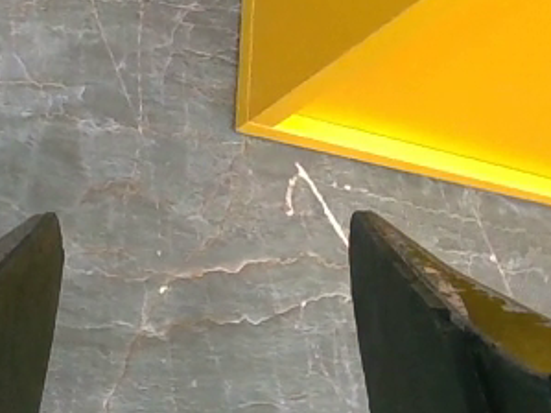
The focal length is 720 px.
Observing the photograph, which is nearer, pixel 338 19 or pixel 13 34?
pixel 338 19

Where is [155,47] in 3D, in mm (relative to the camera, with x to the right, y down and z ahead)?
(-52, -69, 304)

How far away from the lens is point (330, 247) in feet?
1.07

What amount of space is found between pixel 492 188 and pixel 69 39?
0.732 ft

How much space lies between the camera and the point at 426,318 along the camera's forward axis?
9.7cm

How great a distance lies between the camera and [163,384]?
0.897 feet

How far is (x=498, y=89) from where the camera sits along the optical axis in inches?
11.22

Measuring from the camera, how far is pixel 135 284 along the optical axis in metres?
0.28

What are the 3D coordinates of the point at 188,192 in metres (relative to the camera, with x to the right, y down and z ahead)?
(-0.036, -0.006, 0.296)

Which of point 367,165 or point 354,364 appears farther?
point 367,165

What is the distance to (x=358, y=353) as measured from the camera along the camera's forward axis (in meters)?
0.32

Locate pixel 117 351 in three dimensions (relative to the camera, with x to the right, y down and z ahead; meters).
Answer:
(-0.059, 0.053, 0.267)

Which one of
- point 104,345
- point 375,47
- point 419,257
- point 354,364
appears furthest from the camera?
point 354,364

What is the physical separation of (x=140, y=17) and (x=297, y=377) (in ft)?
0.54

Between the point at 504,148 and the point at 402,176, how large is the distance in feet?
0.16

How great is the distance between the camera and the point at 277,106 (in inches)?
11.35

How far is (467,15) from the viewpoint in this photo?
23.0 centimetres

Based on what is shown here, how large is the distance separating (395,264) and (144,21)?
22.3 cm

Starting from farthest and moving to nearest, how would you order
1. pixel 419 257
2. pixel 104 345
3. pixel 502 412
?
pixel 104 345, pixel 419 257, pixel 502 412

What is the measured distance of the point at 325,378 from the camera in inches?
12.15

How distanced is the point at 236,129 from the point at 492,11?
123 millimetres

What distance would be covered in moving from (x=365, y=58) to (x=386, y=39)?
1.4 cm

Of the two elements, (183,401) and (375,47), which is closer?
(375,47)
